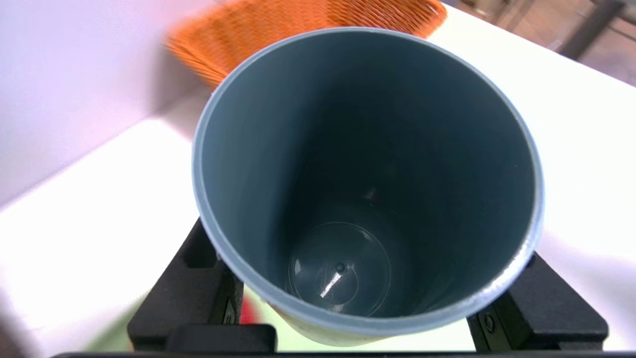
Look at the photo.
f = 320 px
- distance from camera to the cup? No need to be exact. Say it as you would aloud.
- Fifteen centimetres
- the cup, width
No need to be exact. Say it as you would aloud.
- Eight centimetres
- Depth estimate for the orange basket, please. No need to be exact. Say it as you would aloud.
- Forty-one centimetres
